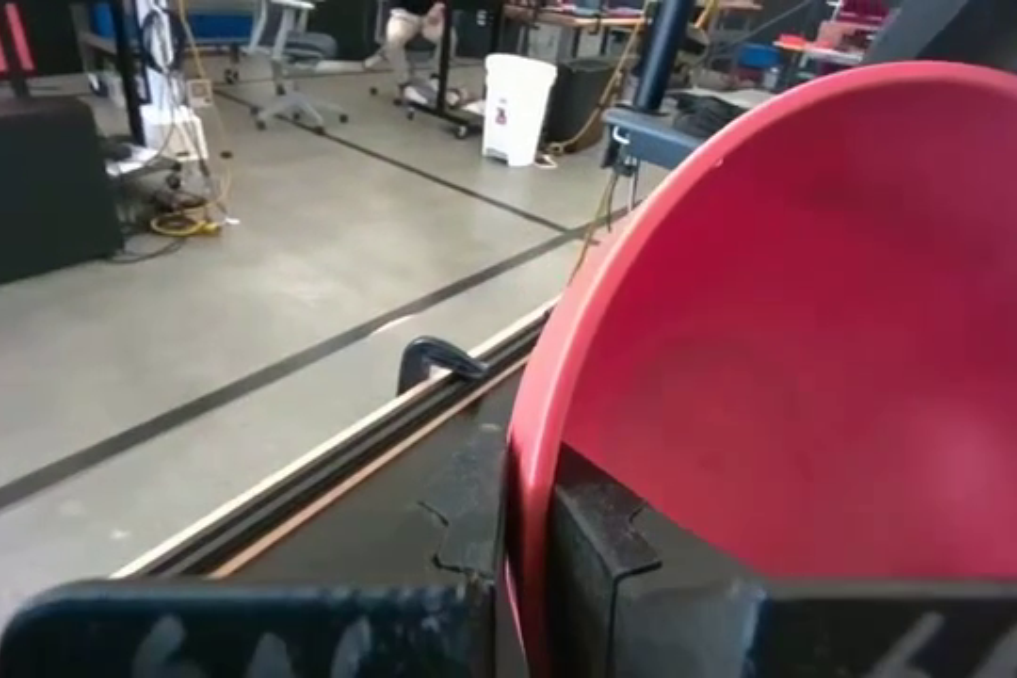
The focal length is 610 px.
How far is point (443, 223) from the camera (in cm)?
320.2
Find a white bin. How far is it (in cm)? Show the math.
Position in the image: (520, 76)
Edges: (486, 104), (543, 118)
Apparent size = √((543 - 486)² + (118 - 104)²) = 59 px
Real size ≈ 39.8 cm
Distance = focal length · real size / apparent size = 610 · 39.8 / 59 = 411.5 cm
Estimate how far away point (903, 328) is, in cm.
14.6
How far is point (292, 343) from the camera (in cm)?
214.6
